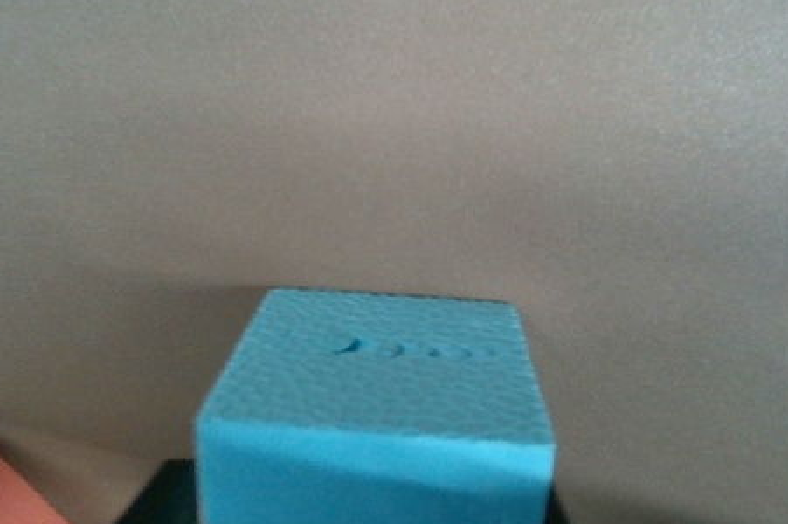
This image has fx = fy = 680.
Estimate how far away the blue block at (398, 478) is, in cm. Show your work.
Physical size ≈ 5.9 cm
Edges: (198, 478), (552, 478)
Apparent size = 552 - 198 = 354 px
Distance from the camera = focal length · physical size / apparent size = 680 · 5.9 / 354 = 11.3 cm
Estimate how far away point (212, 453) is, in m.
0.111
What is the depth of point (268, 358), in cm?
13.1
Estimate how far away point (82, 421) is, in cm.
17.8
